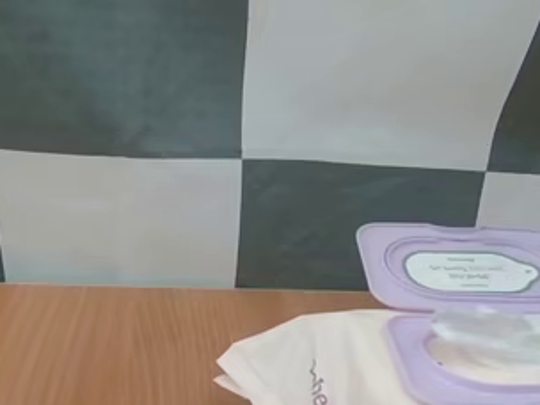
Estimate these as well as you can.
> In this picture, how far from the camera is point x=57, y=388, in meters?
0.352 m
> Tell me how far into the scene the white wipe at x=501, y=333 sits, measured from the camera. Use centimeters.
27.6 cm
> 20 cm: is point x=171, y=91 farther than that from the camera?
yes
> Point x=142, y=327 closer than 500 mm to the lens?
yes
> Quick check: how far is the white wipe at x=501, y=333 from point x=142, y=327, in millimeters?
217 mm
